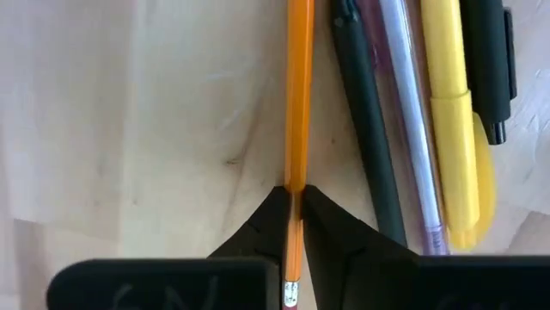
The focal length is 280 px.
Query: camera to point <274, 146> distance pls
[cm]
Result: Around 10.6 centimeters
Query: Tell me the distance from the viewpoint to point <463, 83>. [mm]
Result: Around 89 millimeters
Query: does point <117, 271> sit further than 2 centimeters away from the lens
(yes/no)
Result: Yes
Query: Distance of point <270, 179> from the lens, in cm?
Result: Around 11.1 centimeters
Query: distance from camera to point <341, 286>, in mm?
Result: Around 64 millimeters
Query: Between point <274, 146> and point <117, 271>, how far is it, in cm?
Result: Around 7.7 centimeters
